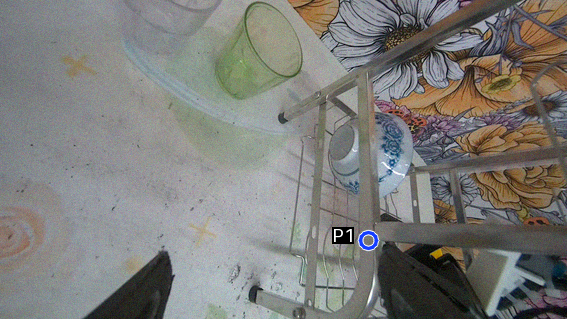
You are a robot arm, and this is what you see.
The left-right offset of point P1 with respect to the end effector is three inches right.
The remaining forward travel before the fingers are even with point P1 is two inches.
